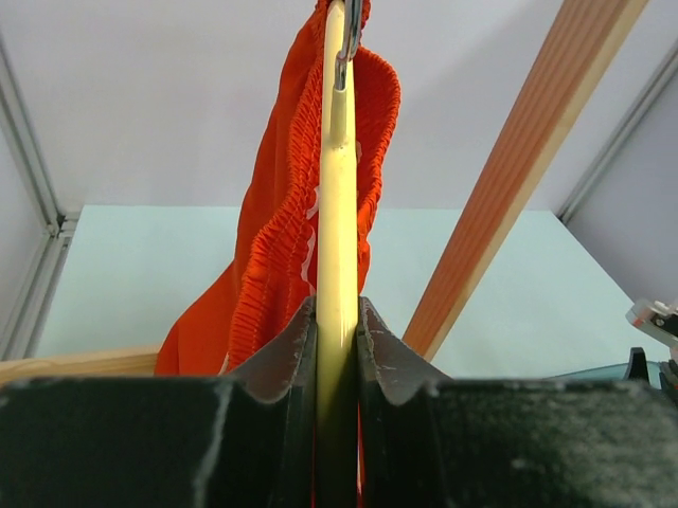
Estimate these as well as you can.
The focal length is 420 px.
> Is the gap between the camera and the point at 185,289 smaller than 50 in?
Yes
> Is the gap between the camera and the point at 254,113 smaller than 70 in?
Yes
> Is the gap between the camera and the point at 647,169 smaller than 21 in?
No
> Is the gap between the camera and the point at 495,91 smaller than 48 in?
Yes
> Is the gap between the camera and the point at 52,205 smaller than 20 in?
No
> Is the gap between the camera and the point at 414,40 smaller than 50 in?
Yes
